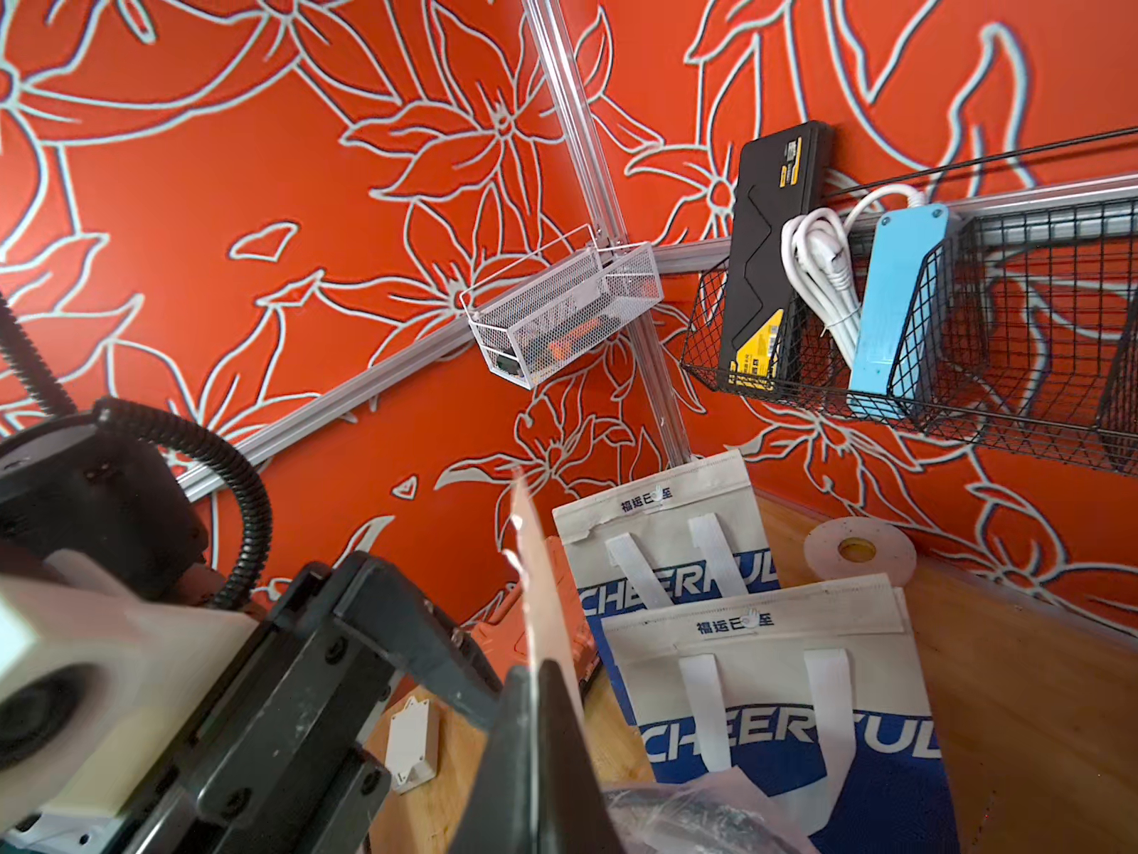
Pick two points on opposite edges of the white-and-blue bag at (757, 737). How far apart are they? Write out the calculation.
Real size ≈ 19.1 cm
Opposite edges: (647, 754), (929, 711)
Size in pixels = √((929 - 647)² + (754 - 711)²) = 285 px
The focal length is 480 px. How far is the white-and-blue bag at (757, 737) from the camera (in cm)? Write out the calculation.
Distance = focal length · real size / size in pixels = 480 · 19.1 / 285 = 32.2 cm
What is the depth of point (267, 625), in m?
0.15
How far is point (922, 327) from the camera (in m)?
0.37
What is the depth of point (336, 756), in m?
0.16
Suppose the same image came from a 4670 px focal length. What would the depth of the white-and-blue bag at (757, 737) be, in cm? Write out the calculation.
Distance = focal length · real size / size in pixels = 4670 · 19.1 / 285 = 313.0 cm
